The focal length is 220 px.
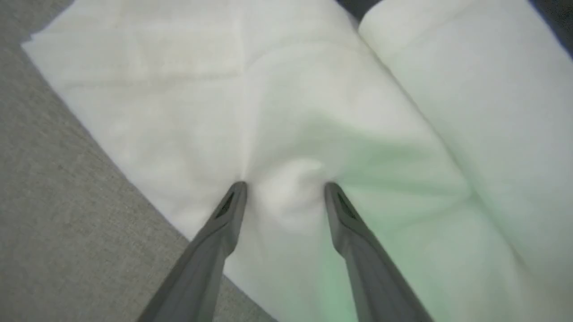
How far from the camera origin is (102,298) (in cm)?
10.2

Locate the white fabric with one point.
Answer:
(313,89)

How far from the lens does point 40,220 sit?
0.10m

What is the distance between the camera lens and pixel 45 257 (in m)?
0.10

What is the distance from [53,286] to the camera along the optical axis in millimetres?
97

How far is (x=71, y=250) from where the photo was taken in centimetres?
9.8
